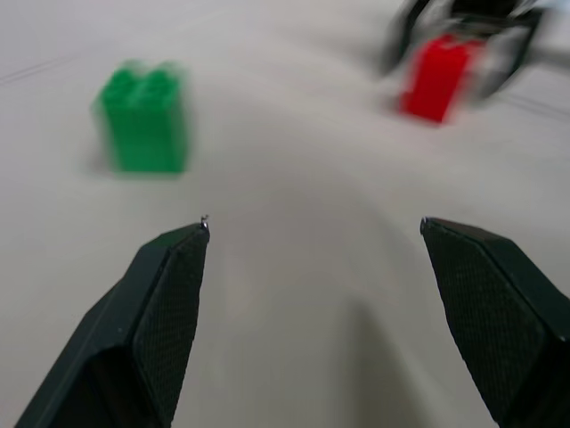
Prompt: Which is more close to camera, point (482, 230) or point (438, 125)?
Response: point (482, 230)

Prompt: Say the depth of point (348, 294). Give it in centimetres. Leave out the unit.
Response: 13

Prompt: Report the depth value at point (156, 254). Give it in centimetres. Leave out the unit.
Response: 7

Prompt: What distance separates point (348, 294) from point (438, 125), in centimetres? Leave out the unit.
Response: 15

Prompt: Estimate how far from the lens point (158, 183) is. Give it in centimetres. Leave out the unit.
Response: 17

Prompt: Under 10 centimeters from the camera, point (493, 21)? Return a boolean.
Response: false

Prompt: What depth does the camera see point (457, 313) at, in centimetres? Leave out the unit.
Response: 8

